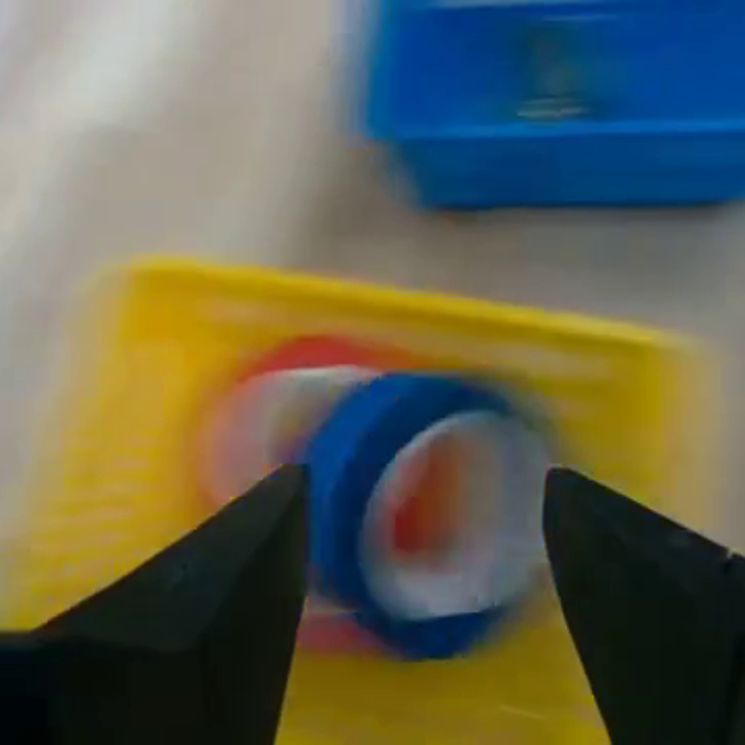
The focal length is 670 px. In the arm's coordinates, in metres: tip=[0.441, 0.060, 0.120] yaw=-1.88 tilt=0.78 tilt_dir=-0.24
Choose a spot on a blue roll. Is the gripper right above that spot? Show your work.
Blue roll: at (412, 508)
Where the gripper would land: (426, 546)
Gap right in the image ≈ -0.002 m
Gap up in the image ≈ 0.008 m
Image right, in the arm's axes = (cos(yaw), sin(yaw)) = (cos(-1.88), sin(-1.88)) = (-0.304, -0.953)
Image up, in the arm's axes = (-sin(yaw), cos(yaw)) = (0.953, -0.304)
Move = gap right × image right + gap up × image up = -0.002 × (-0.304, -0.953) + 0.008 × (0.953, -0.304) = (0.008, -0.001) m
Target = tip + move = (0.441, 0.060) + (0.008, -0.001) = (0.449, 0.059) m
Distance to move = √(0.008² + (-0.001)²) = 0.008 m
Lined up (within 0.02 m)? 0.008 < 0.02, so yes
